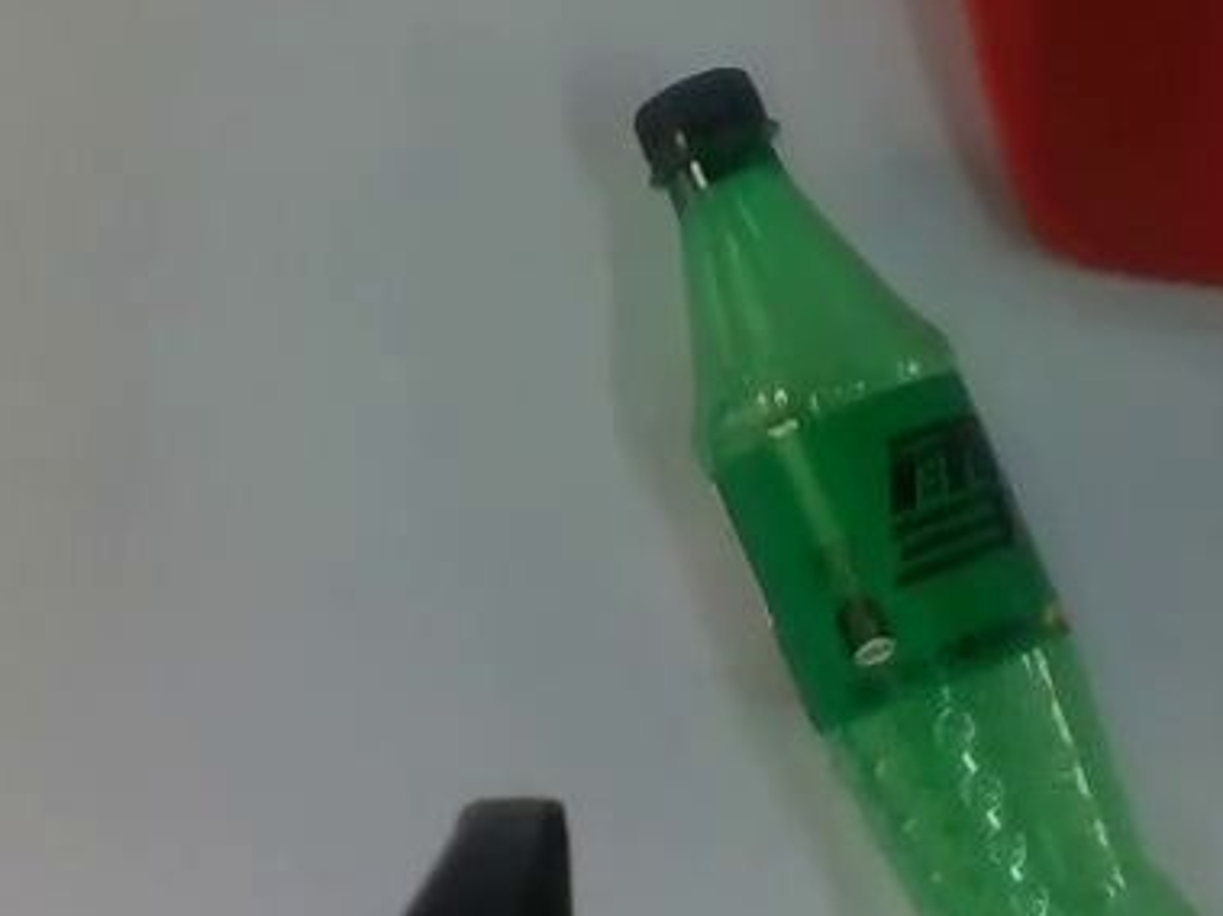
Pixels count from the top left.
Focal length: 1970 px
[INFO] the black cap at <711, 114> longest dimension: 1 in
